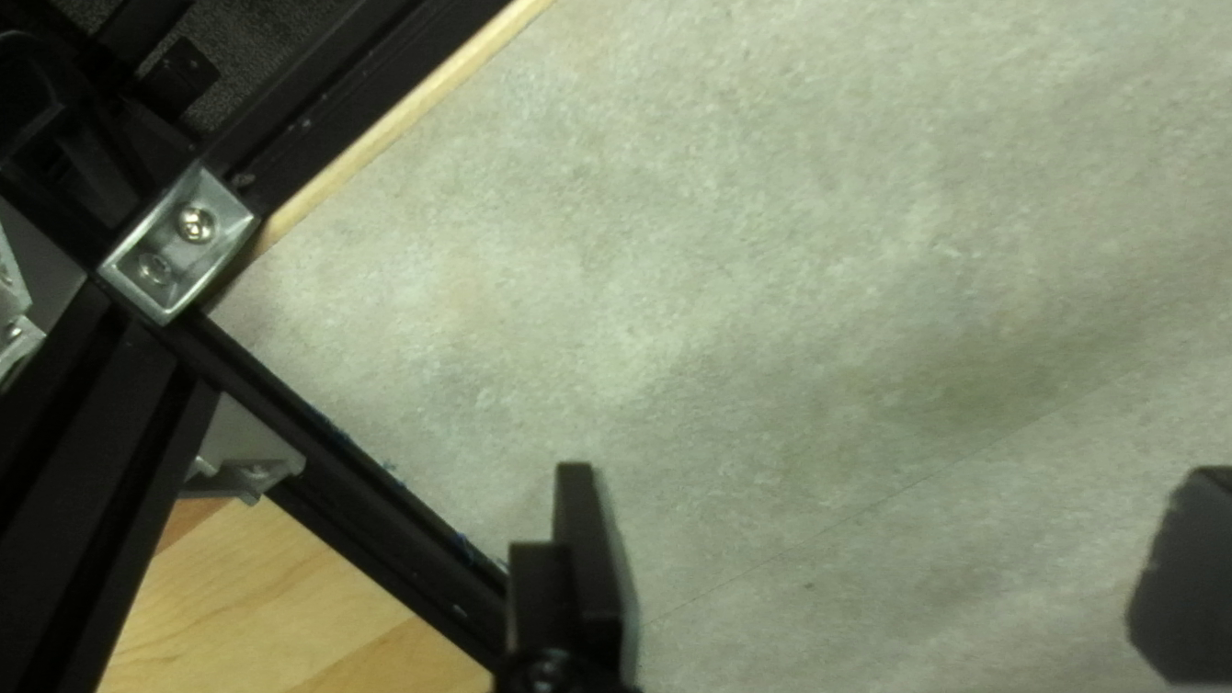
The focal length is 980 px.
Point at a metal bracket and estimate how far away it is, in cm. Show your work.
Location: (187, 240)
Opposite edges: (130, 299), (231, 191)
Size in pixels = √((231 − 130)² + (299 − 191)²) = 148 px
True size ≈ 3.4 cm
Depth = focal length × true size ÷ size in pixels = 980 × 3.4 ÷ 148 = 22.5 cm
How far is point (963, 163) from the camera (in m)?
0.223
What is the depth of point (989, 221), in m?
0.232
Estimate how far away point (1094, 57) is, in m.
0.209
